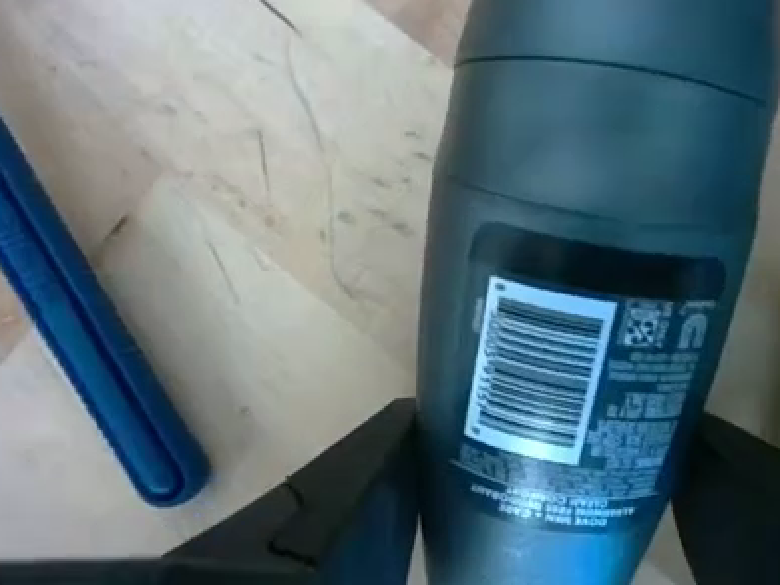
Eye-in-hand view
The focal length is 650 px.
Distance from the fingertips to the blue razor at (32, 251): 87 millimetres.
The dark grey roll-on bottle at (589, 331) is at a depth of 74 millimetres.
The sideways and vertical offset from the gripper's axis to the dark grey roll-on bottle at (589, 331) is 2 millimetres to the right and 28 millimetres up.
